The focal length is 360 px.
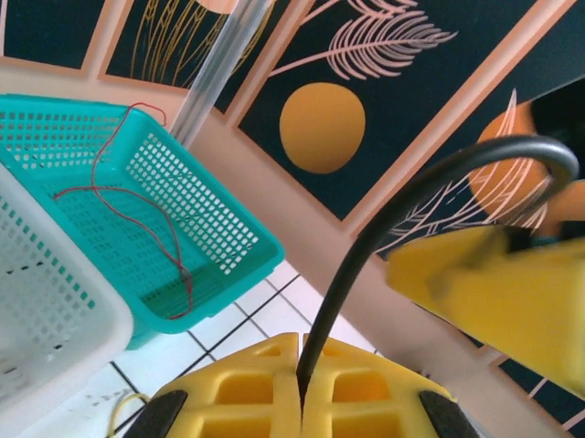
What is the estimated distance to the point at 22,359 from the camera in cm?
32.1

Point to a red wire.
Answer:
(93, 185)

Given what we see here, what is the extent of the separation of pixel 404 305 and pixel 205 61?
0.639 m

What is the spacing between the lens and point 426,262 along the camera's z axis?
0.164 m

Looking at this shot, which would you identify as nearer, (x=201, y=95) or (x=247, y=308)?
(x=247, y=308)

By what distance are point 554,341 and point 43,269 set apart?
1.207 ft

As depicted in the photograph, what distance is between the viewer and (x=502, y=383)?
0.663 meters

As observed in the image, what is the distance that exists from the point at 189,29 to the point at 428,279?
66.2 centimetres

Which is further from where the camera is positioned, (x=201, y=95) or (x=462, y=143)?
(x=201, y=95)

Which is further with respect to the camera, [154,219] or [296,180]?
[296,180]

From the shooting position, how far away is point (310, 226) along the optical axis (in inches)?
30.12

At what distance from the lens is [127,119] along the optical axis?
0.563m

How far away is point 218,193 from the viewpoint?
55.2 centimetres

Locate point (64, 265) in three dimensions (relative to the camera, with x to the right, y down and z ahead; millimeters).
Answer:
(-197, 39, 313)

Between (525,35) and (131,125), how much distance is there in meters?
0.625

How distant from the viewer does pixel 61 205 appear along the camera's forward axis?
47.8 cm

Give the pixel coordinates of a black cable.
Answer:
(366, 242)

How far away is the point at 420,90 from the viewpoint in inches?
24.59

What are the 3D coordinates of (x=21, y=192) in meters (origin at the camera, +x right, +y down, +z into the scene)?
(-0.246, -0.026, 0.327)
